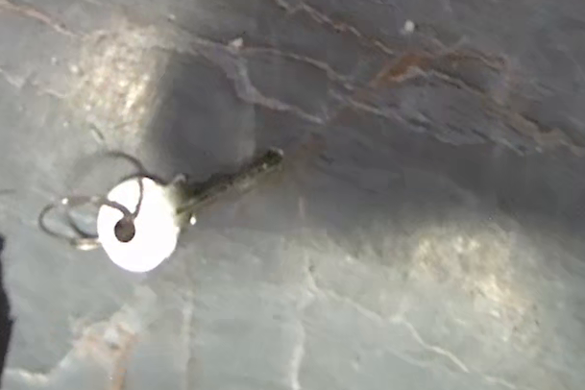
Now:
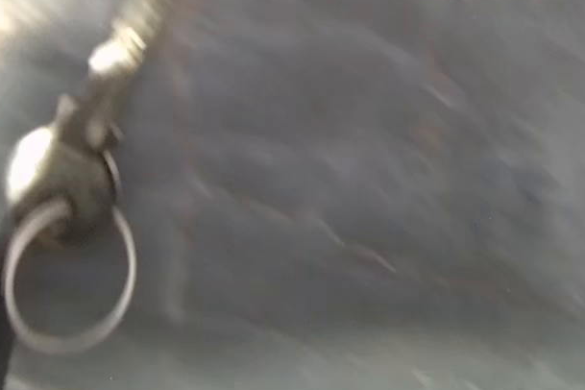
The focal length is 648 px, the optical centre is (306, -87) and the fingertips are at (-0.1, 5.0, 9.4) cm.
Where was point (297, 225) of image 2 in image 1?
[388, 325]
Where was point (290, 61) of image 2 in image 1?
[384, 196]
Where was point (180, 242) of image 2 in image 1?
[299, 330]
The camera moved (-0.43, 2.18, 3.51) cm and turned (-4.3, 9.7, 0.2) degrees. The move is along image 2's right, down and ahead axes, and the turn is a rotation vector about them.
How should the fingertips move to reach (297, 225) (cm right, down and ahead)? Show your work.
Same point in image 1: (388, 325)
Lens distortion: small, but non-square pixels can throw off triangulation
Estimated depth ≈ 10.1 cm
Right of the camera ≈ -0.1 cm
Down from the camera ≈ 4.6 cm
Offset = (right, down, depth) − fingertips = (-0.1, 4.6, 10.1) − (-0.1, 5.0, 9.4) = (0.0, -0.4, 0.7) cm
Would closing now pinch that exact spot? maybe
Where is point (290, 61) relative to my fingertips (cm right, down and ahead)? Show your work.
Same point in image 1: (384, 196)
Lens distortion: small, but non-square pixels can throw off triangulation
Estimated depth ≈ 9.7 cm
Right of the camera = (x − centre x) × depth / focal length = (290 − 306) × 9.7 / 648 = -0.2 cm
Down from the camera = (y − centre y) × depth / focal length = (61 − (-87)) × 9.7 / 648 = 2.2 cm
Offset = (right, down, depth) − fingertips = (-0.2, 2.2, 9.7) − (-0.1, 5.0, 9.4) = (-0.1, -2.8, 0.3) cm
Would closing now pinch that exact spot? no
